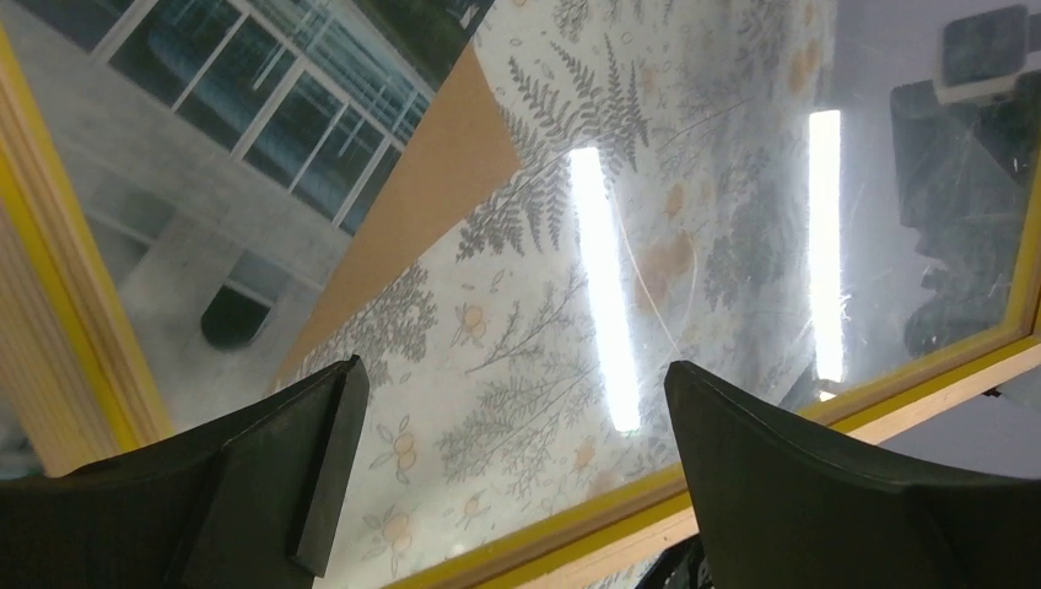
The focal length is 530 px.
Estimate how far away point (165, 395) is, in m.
0.15
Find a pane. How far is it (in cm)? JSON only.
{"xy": [228, 95], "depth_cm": 14.7}
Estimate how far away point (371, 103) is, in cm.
17.8
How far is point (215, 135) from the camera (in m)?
0.15
